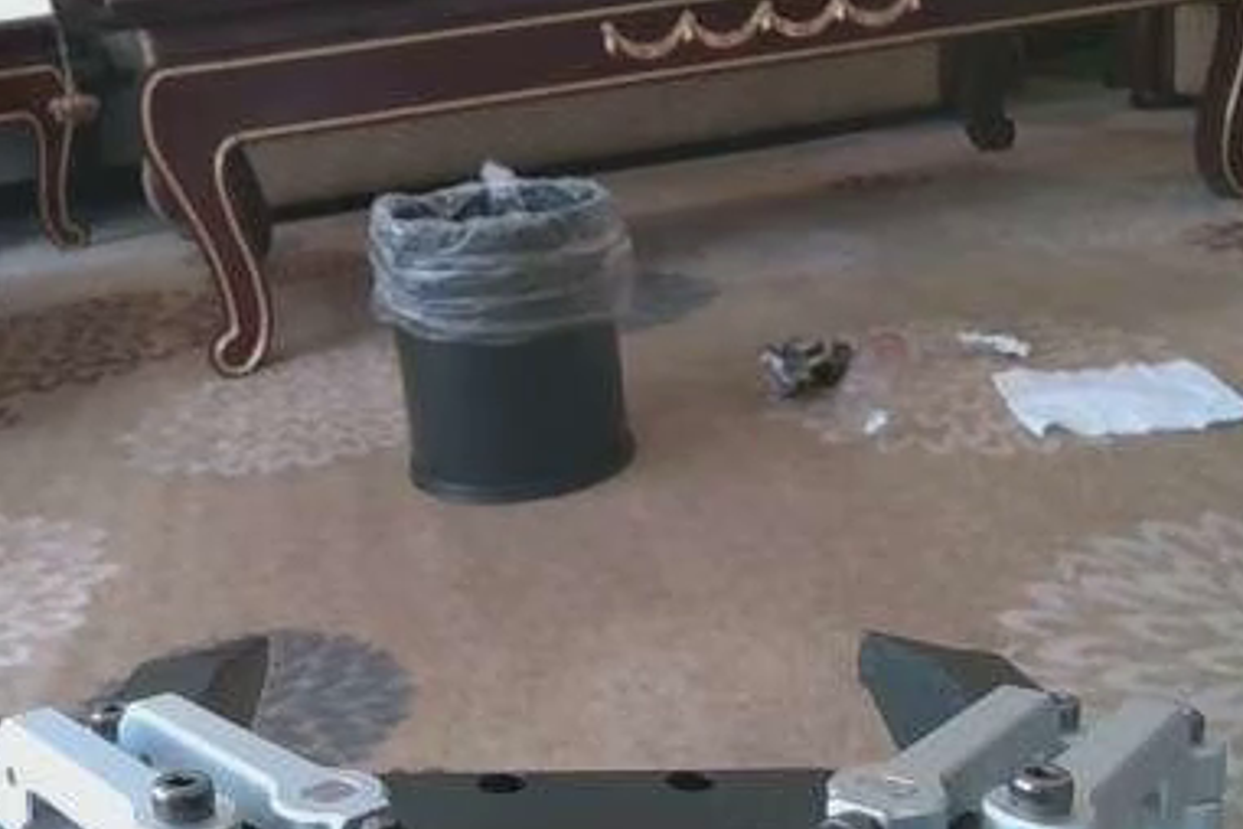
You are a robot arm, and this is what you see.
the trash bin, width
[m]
0.197m.
